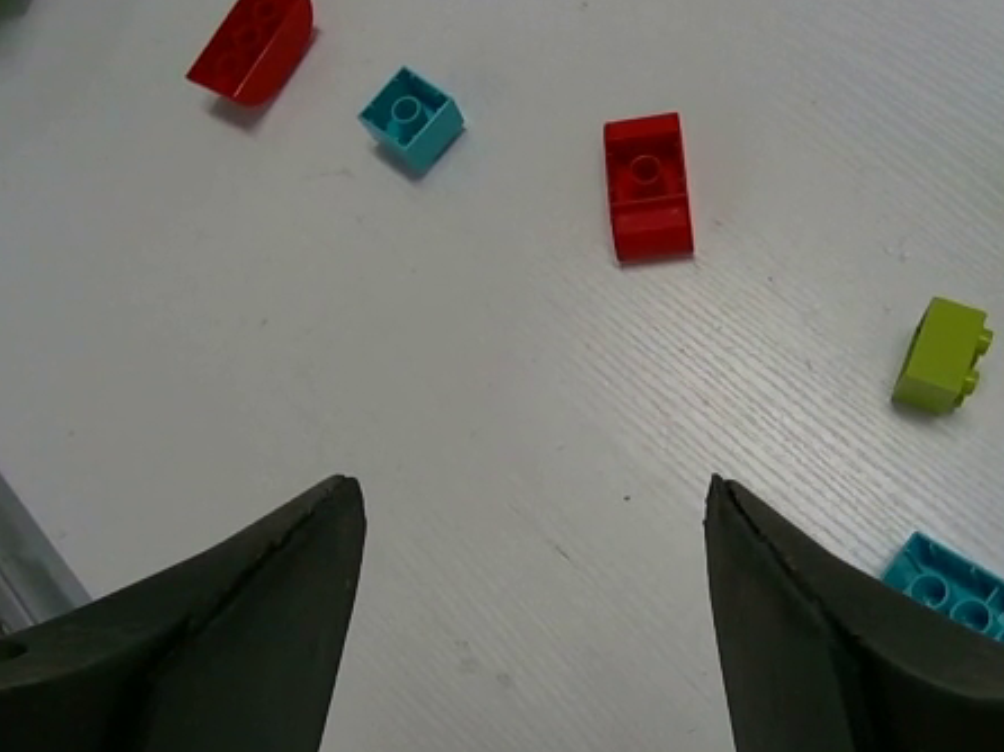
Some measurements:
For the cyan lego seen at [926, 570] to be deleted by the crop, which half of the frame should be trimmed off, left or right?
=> right
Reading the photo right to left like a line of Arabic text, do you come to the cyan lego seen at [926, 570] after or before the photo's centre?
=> before
